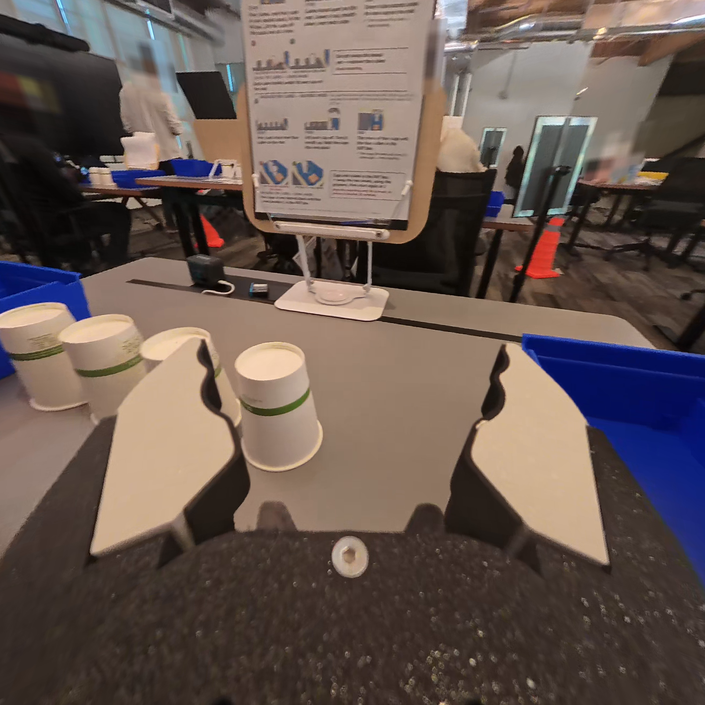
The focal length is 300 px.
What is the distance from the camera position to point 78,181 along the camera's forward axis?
217.6 centimetres

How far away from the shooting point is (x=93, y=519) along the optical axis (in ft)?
0.19

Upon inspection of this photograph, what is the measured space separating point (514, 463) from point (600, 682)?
0.04 metres

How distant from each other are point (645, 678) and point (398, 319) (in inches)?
22.12

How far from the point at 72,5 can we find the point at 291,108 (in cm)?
672.8

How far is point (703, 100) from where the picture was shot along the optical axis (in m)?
4.74

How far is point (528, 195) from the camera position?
1108 mm

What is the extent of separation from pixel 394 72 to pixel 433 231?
74.5cm

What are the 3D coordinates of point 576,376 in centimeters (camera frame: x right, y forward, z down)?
(26.8, 35.4, 2.9)

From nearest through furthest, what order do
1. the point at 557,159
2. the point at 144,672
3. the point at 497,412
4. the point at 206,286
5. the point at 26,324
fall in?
the point at 144,672
the point at 497,412
the point at 26,324
the point at 206,286
the point at 557,159

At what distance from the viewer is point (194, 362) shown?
0.330ft

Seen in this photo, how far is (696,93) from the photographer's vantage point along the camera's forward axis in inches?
186.51

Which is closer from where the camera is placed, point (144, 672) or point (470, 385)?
point (144, 672)

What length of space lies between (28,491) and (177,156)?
3.41 metres

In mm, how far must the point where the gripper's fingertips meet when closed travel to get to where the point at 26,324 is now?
393

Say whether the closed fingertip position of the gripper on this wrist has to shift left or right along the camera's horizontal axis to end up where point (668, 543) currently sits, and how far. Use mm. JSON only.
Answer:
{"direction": "right", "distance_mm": 59}

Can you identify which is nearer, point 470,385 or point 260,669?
point 260,669

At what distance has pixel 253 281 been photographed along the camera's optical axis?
2.409ft

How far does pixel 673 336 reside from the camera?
200.7 centimetres

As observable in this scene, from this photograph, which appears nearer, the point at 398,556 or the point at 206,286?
the point at 398,556

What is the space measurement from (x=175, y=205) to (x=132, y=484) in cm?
290.7

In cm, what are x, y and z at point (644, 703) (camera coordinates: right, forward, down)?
(3.7, 3.8, 4.5)

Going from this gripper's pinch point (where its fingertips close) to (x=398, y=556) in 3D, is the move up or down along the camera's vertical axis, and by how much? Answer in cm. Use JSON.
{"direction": "down", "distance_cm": 4.3}

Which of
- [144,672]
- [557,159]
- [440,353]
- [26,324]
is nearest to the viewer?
[144,672]

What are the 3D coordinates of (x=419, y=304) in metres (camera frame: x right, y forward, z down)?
(0.147, 0.650, -0.105)

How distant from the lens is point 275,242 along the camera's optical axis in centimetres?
211.7

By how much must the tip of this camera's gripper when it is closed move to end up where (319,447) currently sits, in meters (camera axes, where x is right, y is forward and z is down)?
(-0.037, 0.185, 0.114)
